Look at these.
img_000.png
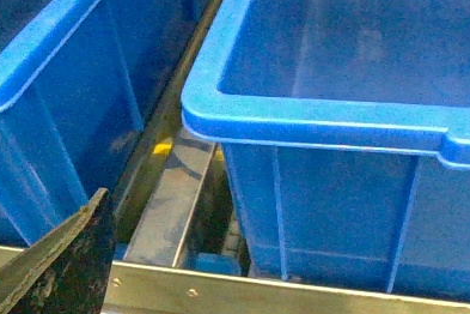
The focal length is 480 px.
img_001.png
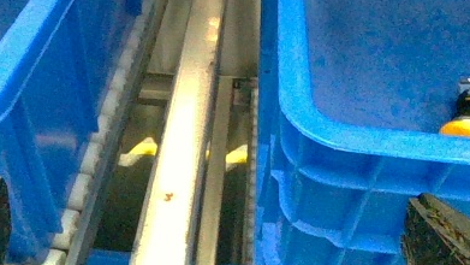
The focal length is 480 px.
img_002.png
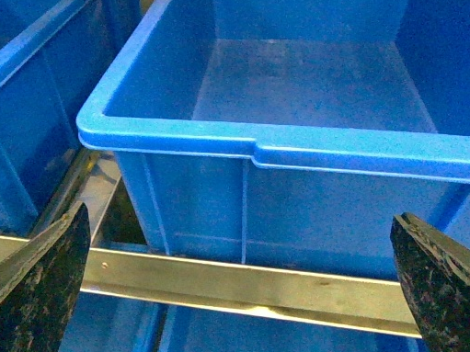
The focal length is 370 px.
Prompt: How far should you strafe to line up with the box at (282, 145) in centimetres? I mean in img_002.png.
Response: right 3.2

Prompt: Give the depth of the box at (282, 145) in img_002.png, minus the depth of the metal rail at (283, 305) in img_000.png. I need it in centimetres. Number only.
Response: -12.1

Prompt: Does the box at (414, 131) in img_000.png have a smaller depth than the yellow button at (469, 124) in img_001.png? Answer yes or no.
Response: yes

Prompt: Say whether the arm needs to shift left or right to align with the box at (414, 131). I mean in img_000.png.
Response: right

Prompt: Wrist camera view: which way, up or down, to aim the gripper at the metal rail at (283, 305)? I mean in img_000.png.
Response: down

